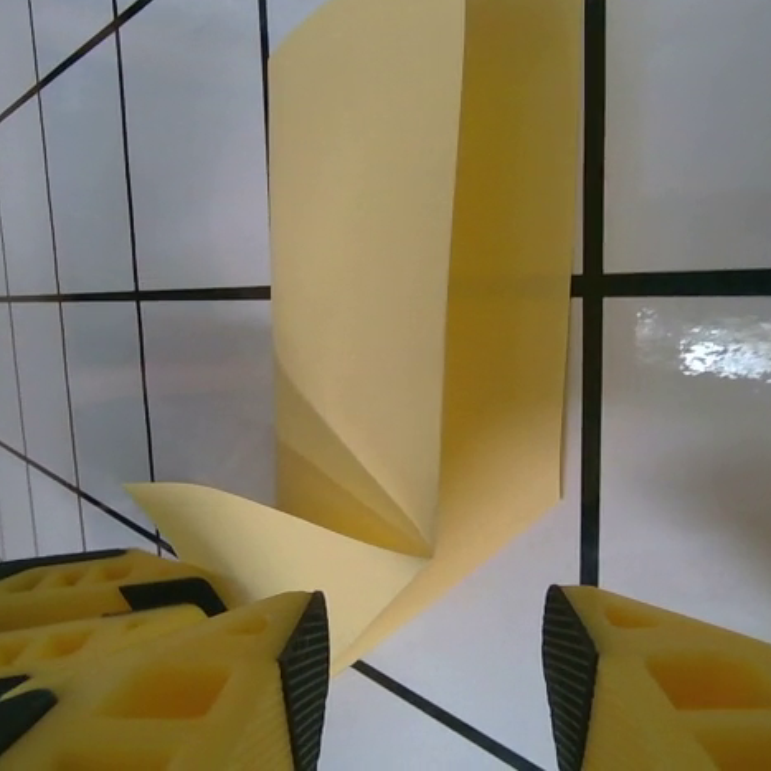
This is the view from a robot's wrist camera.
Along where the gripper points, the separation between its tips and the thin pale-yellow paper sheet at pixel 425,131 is 7 centimetres.
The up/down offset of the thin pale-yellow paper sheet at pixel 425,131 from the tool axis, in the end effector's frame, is 6 centimetres up.
